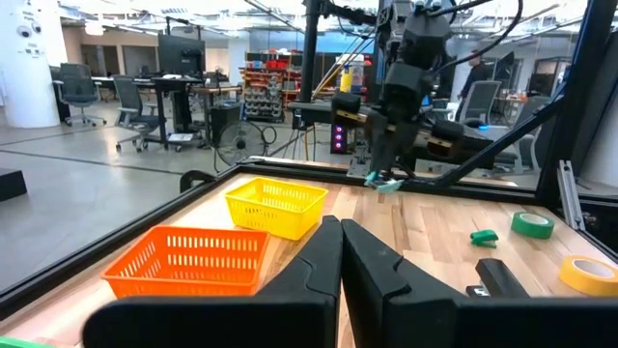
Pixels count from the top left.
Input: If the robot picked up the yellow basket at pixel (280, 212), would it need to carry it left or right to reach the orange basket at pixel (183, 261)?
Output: left
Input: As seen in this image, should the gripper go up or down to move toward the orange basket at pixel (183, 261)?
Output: down
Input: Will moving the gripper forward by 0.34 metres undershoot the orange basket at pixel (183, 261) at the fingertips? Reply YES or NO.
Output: NO.
